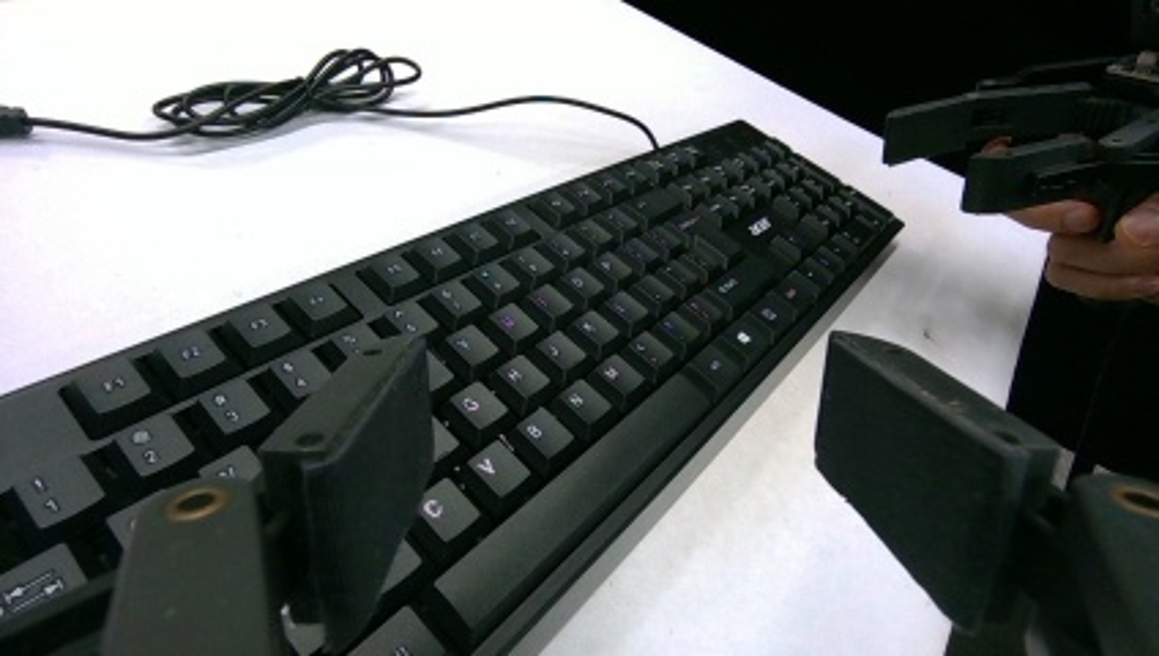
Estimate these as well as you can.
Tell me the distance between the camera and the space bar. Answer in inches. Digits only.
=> 5.6
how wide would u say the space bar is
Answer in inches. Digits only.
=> 0.6
